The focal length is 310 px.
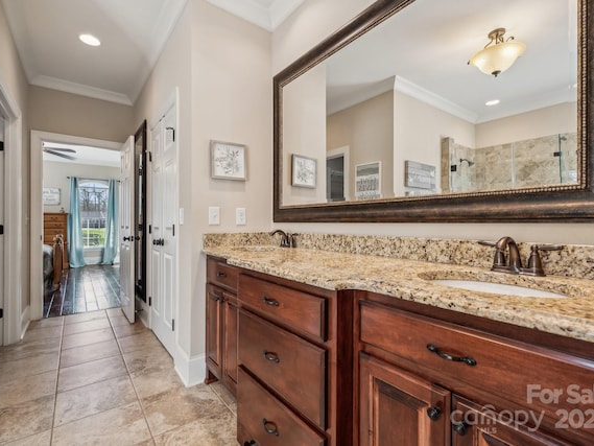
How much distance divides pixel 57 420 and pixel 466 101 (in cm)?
263

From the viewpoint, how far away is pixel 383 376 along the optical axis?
2.86ft

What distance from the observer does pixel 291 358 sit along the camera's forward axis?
3.68ft

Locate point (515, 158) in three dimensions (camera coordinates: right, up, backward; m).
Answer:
(0.83, 0.25, -1.15)

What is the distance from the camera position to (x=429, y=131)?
4.74 ft

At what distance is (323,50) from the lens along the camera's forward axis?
1.93 meters

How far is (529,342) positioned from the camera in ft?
1.98

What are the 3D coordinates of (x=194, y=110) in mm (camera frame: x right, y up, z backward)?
(-687, 758, -2061)

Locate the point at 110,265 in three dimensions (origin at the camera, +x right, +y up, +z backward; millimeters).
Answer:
(-4389, -1007, -7231)

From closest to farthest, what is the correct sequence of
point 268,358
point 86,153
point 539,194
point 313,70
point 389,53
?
point 539,194 < point 268,358 < point 389,53 < point 313,70 < point 86,153

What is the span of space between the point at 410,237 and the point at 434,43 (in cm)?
90

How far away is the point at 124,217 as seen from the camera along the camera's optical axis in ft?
11.9

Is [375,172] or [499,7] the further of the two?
[375,172]

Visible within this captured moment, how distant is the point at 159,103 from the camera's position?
110 inches

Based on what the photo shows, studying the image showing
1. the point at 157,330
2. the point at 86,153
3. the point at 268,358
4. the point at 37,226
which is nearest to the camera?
the point at 268,358

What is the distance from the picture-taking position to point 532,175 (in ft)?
3.55

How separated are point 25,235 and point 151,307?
1.62 meters

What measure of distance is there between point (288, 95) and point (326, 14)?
56 cm

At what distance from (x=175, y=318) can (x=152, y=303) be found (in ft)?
2.72

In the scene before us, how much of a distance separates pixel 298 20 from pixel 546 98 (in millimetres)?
1704

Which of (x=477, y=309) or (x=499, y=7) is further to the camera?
(x=499, y=7)

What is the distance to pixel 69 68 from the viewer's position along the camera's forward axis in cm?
325

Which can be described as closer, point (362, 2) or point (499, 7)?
point (499, 7)
